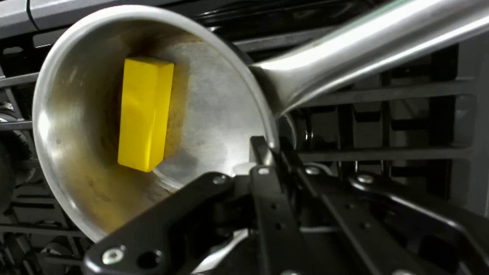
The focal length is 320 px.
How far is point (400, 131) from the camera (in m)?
0.28
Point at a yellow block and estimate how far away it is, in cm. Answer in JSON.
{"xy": [145, 114], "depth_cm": 22.0}
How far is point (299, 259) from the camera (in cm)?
7.4
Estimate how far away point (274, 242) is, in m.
0.08
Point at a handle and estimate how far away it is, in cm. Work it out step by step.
Location: (367, 36)
Endpoints: (368, 13), (393, 67)
Span in the image = sqrt((393 - 368)^2 + (67 - 13)^2) = 60 px
Real span: about 2.9 cm
Distance = focal length * real span / span in the image = 320 * 2.9 / 60 = 15.5 cm
